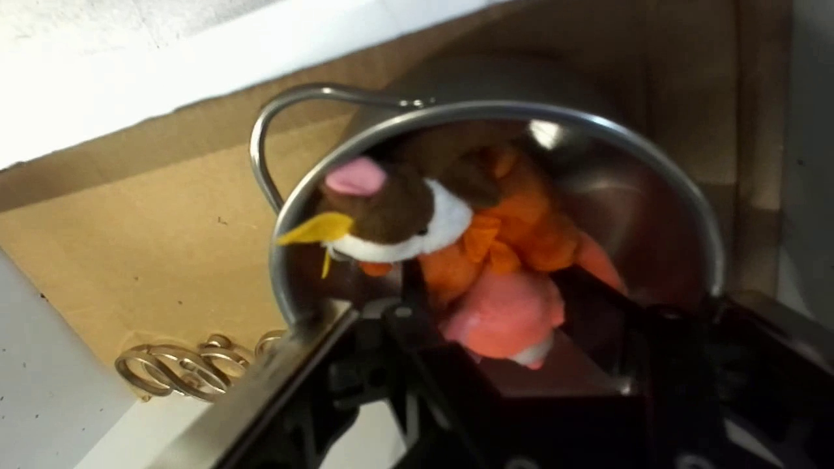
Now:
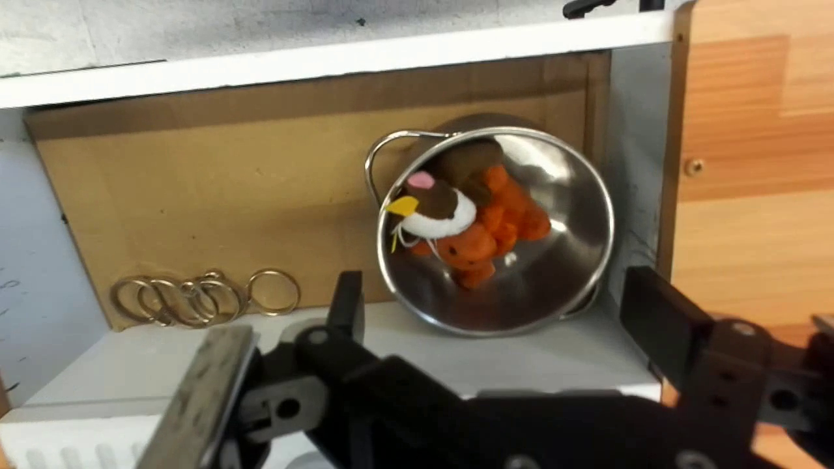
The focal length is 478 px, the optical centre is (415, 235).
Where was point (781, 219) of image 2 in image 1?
out of view
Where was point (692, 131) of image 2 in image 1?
out of view
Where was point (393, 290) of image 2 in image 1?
hidden
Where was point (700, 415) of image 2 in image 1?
on the gripper
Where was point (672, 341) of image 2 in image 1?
on the gripper
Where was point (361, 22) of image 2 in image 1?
out of view
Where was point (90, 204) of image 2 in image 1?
[61, 279]
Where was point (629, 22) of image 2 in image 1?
out of view
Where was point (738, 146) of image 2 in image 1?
out of view
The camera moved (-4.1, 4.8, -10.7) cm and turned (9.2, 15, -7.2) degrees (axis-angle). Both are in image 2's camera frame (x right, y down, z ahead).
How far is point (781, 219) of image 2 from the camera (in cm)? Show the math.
Match in image 1: out of view, so can't triangulate
Depth by eye ≈ 19.5 cm
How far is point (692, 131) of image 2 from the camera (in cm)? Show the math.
Match in image 1: out of view, so can't triangulate
Depth by eye ≈ 18.4 cm
